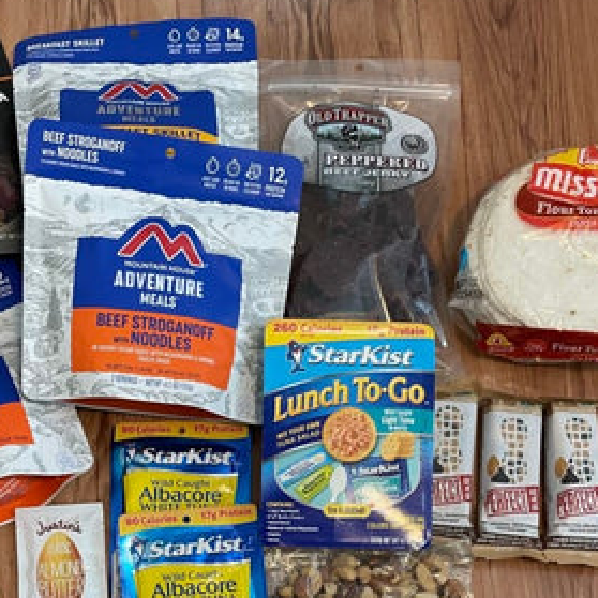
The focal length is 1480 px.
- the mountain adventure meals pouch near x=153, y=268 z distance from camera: 1037 mm.
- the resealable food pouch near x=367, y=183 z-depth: 1082 mm.
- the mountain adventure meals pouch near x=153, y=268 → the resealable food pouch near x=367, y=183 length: 175 mm.
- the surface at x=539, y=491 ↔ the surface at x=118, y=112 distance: 410 mm.
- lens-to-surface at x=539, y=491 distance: 1063 mm.
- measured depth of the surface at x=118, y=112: 1078 mm.
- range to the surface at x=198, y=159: 1045 mm.
